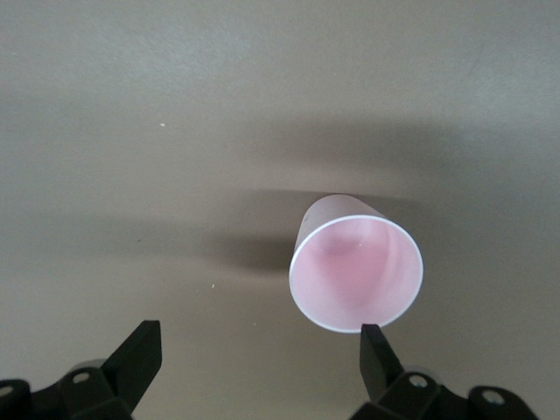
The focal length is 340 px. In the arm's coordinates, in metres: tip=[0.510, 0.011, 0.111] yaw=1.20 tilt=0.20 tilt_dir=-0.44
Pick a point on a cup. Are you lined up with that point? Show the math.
Cup: at (356, 267)
Spot straight below the gripper: (271, 247)
Gap right in the image: about 0.066 m
Gap up in the image: about -0.010 m
Image right, in the arm's axes = (cos(yaw), sin(yaw)) = (cos(1.20), sin(1.20)) = (0.362, 0.932)
Image up, in the arm's axes = (-sin(yaw), cos(yaw)) = (-0.932, 0.362)
Move = gap right * image right + gap up * image up = 0.066 * (0.362, 0.932) + (-0.010) * (-0.932, 0.362) = (0.033, 0.058) m
Goal = tip + move = (0.510, 0.011) + (0.033, 0.058) = (0.543, 0.069) m
Distance to move = sqrt(0.033^2 + 0.058^2) = 0.067 m
Lined up (within 0.02 m)? 0.067 >= 0.02, so no
